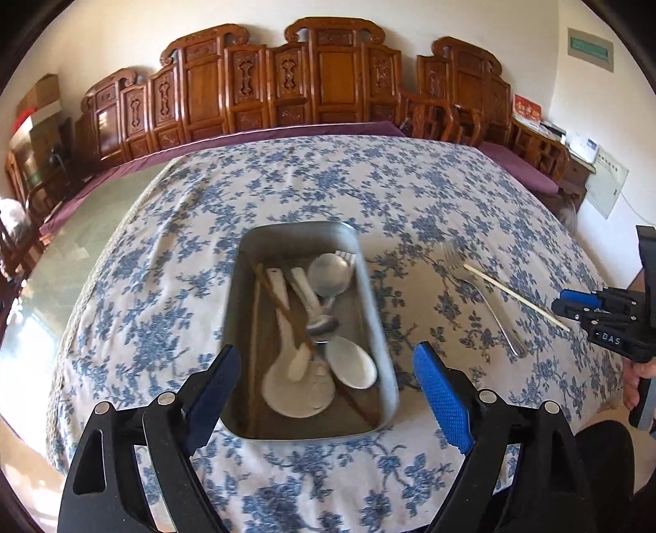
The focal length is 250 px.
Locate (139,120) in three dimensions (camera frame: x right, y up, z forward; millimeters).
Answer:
(-1094, 921, 935)

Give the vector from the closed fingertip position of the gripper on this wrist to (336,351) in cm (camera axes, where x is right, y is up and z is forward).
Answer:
(0.8, -2.7, 7.9)

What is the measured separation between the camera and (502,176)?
0.536 metres

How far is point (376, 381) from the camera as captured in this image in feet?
0.649

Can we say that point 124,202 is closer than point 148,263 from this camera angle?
No

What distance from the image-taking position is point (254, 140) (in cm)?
98.0

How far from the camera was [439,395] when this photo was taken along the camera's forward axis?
76mm

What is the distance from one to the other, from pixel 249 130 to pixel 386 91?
759 mm

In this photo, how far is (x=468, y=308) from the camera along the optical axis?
0.256 metres

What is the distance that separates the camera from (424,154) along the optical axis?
1.865 feet

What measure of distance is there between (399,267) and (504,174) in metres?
0.564

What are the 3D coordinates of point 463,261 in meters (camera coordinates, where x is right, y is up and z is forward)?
(0.184, 0.024, 0.307)

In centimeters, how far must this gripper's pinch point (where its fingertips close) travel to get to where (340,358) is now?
8.1

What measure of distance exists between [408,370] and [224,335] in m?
0.163

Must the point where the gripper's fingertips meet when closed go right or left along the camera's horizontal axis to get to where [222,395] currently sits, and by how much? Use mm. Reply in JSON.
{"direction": "left", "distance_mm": 45}

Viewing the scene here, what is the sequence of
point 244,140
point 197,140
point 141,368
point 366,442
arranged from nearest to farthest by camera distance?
1. point 366,442
2. point 141,368
3. point 244,140
4. point 197,140

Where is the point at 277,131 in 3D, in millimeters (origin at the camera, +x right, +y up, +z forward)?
(-241, 705, 1045)

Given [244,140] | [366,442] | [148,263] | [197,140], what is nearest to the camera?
[366,442]

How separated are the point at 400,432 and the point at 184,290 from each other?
0.911 ft

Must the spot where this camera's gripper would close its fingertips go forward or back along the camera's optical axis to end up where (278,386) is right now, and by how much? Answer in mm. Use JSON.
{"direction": "forward", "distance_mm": 51}

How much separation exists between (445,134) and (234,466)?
1024 millimetres

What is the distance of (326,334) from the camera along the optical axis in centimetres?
21.4

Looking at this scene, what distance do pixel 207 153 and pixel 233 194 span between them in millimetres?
301

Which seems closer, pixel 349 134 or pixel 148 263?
pixel 148 263

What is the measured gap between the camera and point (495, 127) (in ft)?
3.697

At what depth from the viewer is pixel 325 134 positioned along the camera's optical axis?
99.0 cm
